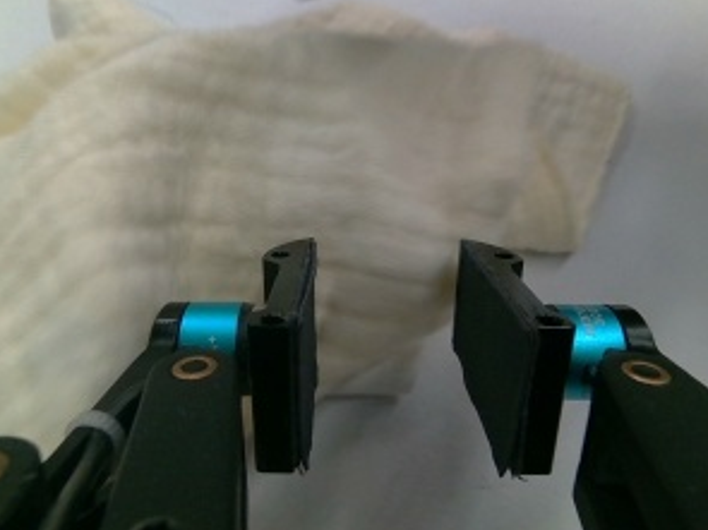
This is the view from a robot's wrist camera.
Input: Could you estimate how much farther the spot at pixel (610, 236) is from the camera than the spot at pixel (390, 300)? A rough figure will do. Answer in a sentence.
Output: In this image, the spot at pixel (610, 236) is behind the spot at pixel (390, 300) by roughly 3 cm.
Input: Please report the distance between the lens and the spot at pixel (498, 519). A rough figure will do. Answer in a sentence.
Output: Seen from the camera, the spot at pixel (498, 519) lies at a depth of 12 cm.
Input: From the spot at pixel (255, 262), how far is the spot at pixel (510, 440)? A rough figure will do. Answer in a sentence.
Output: From the spot at pixel (255, 262) to the spot at pixel (510, 440) it is 9 cm.
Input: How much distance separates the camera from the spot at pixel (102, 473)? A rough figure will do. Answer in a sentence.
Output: As far as I can tell, the spot at pixel (102, 473) is 6 cm from the camera.
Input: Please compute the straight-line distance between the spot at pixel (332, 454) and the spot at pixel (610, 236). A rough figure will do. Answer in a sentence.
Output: The vector from the spot at pixel (332, 454) to the spot at pixel (610, 236) has a length of 11 cm.
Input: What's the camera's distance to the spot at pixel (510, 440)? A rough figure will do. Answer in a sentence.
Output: Seen from the camera, the spot at pixel (510, 440) lies at a depth of 8 cm.
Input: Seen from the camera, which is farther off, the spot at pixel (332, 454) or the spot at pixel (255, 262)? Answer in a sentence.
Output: Comparing the spot at pixel (332, 454) with the spot at pixel (255, 262), the object at greater depth is the spot at pixel (255, 262).
